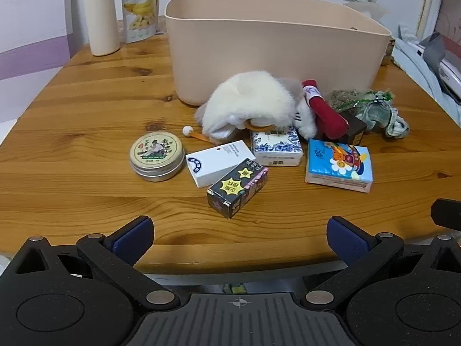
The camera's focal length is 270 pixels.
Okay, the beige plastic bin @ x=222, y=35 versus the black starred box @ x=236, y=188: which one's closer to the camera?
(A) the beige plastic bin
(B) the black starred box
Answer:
B
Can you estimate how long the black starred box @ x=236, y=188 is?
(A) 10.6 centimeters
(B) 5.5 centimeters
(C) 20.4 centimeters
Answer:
B
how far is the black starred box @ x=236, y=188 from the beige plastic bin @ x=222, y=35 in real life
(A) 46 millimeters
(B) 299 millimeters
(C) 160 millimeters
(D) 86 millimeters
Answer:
C
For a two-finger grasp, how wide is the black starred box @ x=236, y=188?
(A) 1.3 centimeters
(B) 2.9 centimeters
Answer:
B
